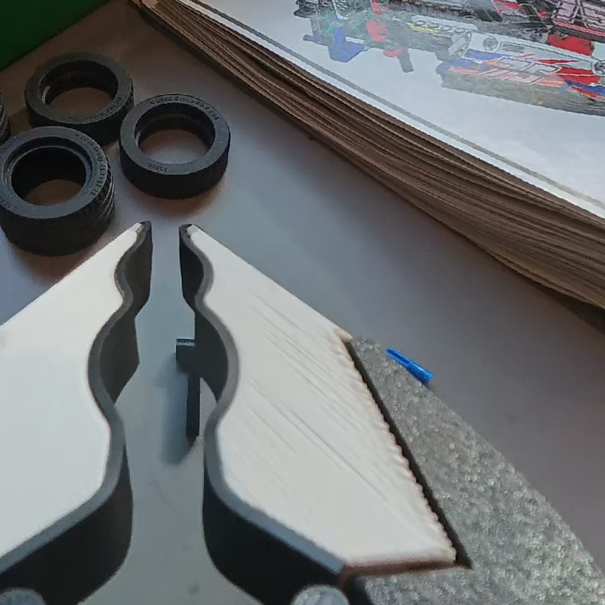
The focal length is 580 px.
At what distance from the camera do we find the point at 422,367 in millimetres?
204

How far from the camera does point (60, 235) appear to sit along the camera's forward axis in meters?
0.183

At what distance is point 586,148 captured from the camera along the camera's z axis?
0.705 ft

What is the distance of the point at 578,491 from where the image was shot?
0.195m

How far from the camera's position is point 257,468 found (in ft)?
0.248

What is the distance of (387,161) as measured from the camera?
0.229 meters
